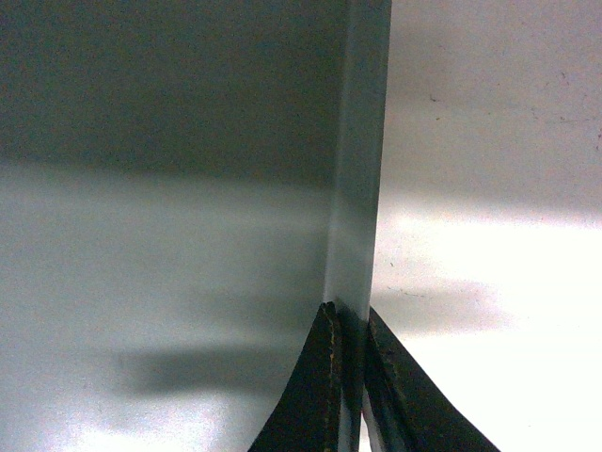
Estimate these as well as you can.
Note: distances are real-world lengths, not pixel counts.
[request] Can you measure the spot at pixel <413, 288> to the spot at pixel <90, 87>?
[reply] ~116 mm.
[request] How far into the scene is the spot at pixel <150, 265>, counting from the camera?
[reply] ~106 mm.
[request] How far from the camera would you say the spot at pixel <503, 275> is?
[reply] ~119 mm.
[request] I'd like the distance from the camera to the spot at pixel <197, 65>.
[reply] ~114 mm.
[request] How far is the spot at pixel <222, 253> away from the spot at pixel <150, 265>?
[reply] ~21 mm.
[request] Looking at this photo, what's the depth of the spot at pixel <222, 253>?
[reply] ~107 mm.
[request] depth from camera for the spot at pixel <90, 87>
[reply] ~113 mm.
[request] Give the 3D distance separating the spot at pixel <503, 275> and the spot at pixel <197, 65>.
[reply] ~116 mm.
